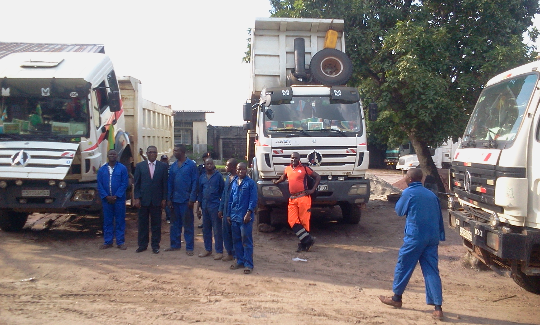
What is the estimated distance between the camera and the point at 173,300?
4.94 m

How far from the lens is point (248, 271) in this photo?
5973 mm

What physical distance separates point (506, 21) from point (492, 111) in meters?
6.98

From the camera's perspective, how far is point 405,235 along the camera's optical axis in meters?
4.61

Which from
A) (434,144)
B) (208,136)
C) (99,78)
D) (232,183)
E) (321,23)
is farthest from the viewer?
(208,136)

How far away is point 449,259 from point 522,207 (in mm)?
3090

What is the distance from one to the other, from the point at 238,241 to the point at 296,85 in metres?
3.54

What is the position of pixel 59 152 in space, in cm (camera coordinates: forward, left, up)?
(683, 321, 15)

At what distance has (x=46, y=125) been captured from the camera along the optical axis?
714cm

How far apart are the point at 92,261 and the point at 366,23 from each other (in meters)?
8.69

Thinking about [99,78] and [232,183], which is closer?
[232,183]

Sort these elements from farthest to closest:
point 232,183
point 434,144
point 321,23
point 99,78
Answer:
1. point 434,144
2. point 321,23
3. point 99,78
4. point 232,183

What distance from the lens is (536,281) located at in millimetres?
5043

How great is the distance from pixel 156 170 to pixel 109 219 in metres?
1.14

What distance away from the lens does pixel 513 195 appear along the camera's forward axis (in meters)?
4.10

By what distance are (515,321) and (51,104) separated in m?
7.03

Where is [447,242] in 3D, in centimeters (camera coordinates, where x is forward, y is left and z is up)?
(797, -316, -142)

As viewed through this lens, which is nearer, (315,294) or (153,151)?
(315,294)

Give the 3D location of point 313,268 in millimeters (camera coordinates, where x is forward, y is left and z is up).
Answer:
(6367, -617, -1514)

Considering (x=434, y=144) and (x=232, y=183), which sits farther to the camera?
(x=434, y=144)

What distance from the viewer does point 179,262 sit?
21.1 ft

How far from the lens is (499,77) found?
17.3ft

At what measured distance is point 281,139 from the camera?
770 centimetres
